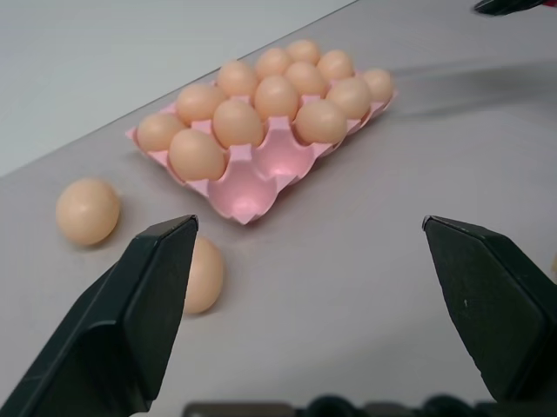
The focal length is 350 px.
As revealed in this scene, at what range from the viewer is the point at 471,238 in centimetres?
8.0

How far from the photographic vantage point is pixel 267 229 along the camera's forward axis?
255 millimetres

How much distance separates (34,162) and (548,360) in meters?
0.35

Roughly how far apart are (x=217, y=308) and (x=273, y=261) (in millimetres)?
49

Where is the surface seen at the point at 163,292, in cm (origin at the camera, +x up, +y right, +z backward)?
(-1.8, -2.5, -7.3)

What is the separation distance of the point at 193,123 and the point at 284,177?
8.7 centimetres

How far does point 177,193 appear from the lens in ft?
0.90

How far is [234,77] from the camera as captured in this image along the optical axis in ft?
1.00

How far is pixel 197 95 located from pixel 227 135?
0.157 ft

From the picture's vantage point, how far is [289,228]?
256 mm

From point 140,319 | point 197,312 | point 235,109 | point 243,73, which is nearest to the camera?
point 140,319

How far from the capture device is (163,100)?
35.9cm

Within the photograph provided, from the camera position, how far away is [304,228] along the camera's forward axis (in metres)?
0.26

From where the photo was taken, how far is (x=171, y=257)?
0.08 m

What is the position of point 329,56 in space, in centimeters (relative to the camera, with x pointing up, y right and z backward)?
(15.4, 5.1, -34.4)

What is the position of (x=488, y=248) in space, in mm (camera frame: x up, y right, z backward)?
(-9, 46, -74)

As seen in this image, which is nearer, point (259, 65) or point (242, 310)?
point (242, 310)

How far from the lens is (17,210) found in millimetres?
255

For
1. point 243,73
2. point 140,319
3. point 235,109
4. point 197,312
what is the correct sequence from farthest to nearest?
point 243,73 → point 235,109 → point 197,312 → point 140,319

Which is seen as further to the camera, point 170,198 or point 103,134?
point 103,134

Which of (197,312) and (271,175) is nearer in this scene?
(197,312)

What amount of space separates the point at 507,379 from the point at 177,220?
0.273 ft

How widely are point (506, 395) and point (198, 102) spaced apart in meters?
0.27
